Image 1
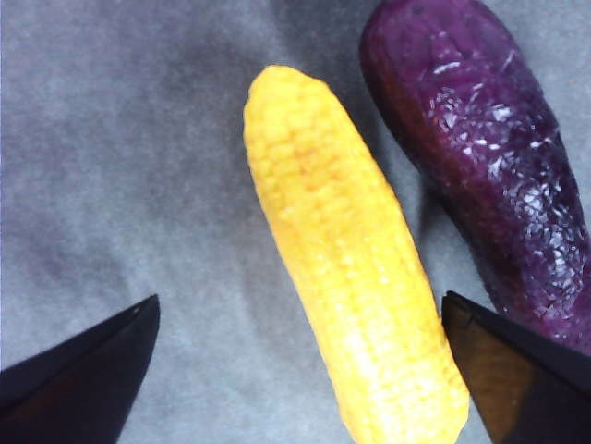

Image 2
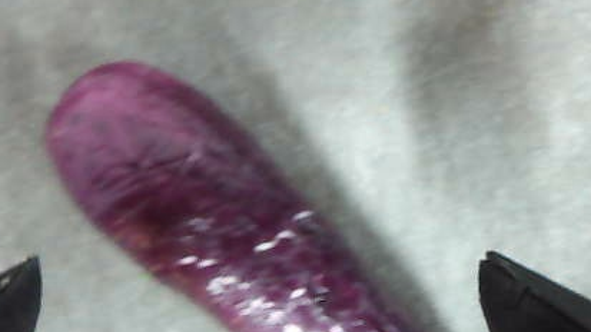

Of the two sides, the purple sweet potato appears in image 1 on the right.
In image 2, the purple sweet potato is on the left.
